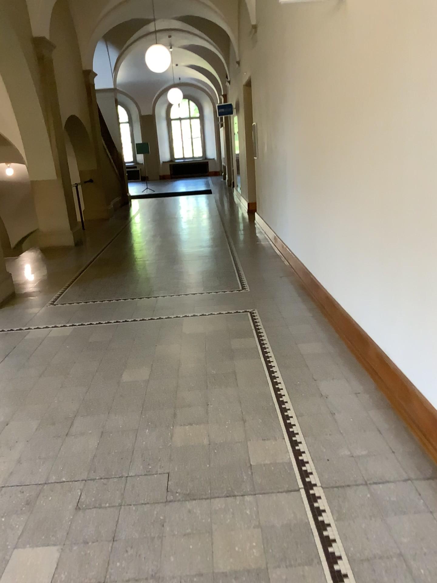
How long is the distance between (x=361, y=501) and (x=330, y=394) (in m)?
0.92

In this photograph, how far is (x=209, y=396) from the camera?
9.90 feet

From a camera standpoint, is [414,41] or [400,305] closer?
[414,41]

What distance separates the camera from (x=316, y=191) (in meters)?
4.20

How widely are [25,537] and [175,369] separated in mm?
1572

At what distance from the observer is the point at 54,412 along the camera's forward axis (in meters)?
2.96

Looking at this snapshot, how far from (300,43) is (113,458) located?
3.81 meters

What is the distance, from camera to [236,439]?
2.56 meters

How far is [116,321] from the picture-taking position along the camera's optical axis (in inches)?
176

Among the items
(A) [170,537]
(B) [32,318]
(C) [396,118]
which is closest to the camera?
(A) [170,537]

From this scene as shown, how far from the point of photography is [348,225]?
3402mm

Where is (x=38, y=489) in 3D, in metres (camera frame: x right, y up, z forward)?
(-0.84, -0.96, 2.28)

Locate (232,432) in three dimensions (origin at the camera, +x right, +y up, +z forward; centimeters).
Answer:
(8, -80, 263)

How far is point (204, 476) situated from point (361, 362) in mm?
1430

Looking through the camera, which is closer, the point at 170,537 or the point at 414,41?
the point at 170,537

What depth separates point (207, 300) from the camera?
4832 millimetres

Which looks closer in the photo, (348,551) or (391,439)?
(348,551)

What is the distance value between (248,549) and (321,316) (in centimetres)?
265

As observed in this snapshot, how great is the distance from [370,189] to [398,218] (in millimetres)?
414

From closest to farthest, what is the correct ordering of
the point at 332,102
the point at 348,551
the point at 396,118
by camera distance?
the point at 348,551, the point at 396,118, the point at 332,102

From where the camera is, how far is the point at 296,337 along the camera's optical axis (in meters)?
3.85

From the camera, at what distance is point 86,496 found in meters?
2.20

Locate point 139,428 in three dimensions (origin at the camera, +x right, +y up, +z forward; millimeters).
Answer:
(-443, -805, 2727)
